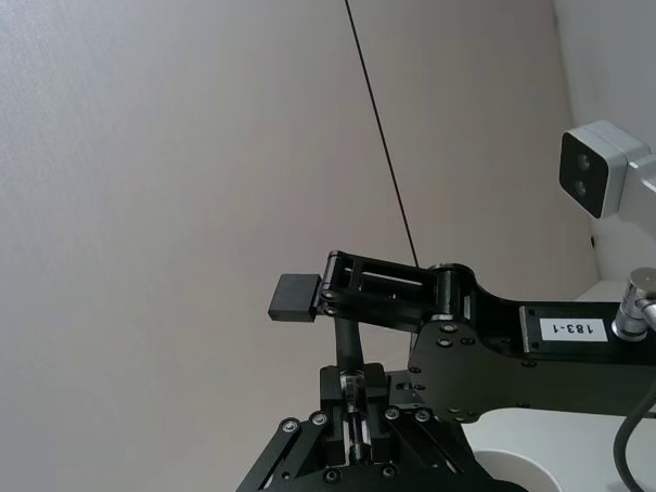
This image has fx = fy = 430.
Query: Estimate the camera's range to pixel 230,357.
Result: The depth is 407mm.
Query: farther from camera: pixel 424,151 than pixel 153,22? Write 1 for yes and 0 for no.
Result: 1
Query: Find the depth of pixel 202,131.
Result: I'd estimate 396mm.
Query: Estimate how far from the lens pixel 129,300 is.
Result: 363mm from the camera.
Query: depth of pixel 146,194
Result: It's roughly 371mm from the lens.
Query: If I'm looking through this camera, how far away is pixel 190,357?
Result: That's 388mm.
